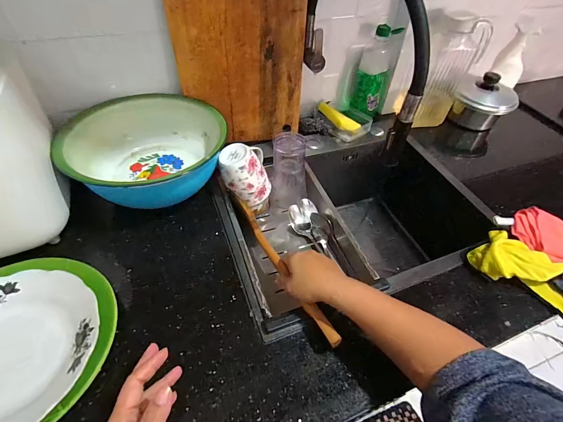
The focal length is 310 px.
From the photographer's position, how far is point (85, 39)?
1.823ft

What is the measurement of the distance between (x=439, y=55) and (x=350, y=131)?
264 mm

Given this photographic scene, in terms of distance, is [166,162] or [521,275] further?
[166,162]

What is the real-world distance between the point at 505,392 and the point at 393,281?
239 mm

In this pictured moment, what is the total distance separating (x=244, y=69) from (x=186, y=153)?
0.21m

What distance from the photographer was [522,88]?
1.22 metres

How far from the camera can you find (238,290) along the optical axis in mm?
483

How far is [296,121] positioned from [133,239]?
16.95 inches

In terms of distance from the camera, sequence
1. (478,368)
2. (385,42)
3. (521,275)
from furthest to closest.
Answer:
(385,42) > (521,275) > (478,368)

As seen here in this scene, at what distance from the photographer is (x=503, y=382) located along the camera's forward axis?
27.7 centimetres

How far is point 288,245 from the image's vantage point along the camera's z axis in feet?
2.00

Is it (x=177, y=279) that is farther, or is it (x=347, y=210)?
(x=347, y=210)

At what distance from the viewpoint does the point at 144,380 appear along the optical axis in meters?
0.31

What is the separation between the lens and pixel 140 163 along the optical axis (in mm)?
606

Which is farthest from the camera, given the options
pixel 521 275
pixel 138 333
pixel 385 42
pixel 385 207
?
pixel 385 207

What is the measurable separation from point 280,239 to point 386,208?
394 mm

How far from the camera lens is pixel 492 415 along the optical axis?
0.26 m

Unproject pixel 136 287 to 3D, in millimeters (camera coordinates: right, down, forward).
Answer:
(-222, 117, 482)

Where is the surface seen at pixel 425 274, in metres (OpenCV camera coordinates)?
(0.248, 0.109, 0.524)

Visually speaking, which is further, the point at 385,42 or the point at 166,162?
the point at 385,42

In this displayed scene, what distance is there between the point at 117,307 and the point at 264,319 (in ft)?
0.67

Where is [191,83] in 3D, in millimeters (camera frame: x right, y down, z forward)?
(-180, -254, 619)

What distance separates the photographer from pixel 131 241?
54.3cm
